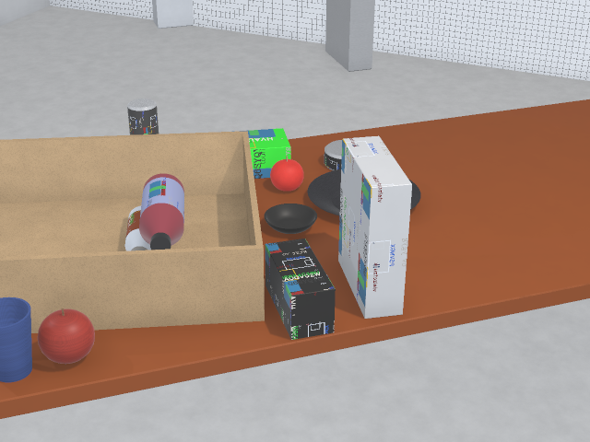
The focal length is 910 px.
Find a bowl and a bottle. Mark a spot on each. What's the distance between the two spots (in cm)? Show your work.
Bowl: pixel (290, 217), depth ~ 154.8 cm
Bottle: pixel (162, 211), depth ~ 135.5 cm
Difference across the image ~ 19.0 cm
Depth difference = 154.8 - 135.5 = 19.3 cm
Straight-line distance = sqrt(difference across the image**2 + depth difference**2) = sqrt(19.0**2 + 19.3**2) = 27.1 cm
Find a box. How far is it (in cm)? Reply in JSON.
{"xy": [300, 288], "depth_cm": 123.2}
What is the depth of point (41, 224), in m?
1.529
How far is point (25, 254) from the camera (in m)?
1.443
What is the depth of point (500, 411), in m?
2.096
